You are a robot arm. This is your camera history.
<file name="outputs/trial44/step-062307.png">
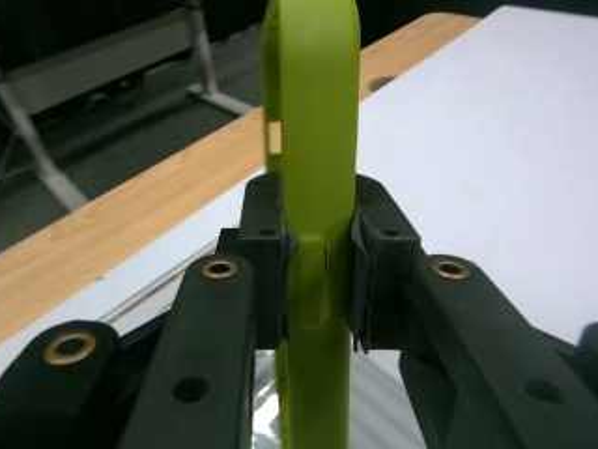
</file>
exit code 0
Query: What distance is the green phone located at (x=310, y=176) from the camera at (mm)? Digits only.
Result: 88
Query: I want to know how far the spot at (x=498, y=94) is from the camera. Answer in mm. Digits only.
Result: 379
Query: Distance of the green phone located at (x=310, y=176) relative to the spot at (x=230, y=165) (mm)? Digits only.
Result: 273
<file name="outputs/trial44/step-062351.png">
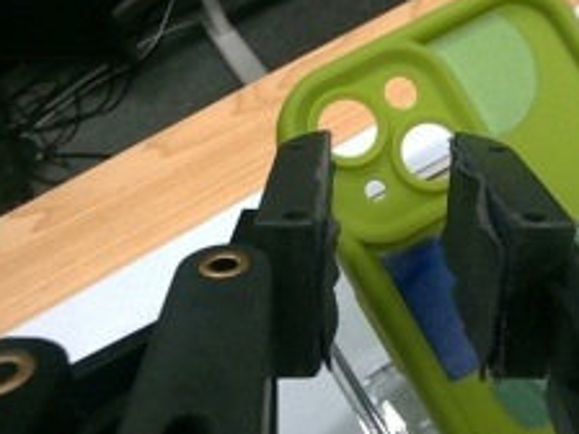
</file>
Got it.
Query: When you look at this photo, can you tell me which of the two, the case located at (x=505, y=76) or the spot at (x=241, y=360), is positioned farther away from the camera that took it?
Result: case located at (x=505, y=76)
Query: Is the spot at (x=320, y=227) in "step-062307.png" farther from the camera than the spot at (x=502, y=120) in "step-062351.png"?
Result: No.
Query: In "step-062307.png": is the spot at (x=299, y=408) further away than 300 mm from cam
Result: No.
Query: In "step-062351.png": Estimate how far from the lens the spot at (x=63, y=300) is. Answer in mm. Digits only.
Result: 265
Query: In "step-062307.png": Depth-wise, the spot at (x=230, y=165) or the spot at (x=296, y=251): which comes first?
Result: spot at (x=296, y=251)
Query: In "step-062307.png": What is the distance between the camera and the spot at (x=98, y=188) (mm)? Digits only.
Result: 1398
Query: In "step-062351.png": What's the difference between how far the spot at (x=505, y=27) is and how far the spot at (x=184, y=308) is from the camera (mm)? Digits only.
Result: 53
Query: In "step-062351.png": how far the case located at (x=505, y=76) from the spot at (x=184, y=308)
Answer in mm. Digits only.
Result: 91
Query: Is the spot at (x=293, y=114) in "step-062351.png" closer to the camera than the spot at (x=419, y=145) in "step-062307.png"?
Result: Yes.
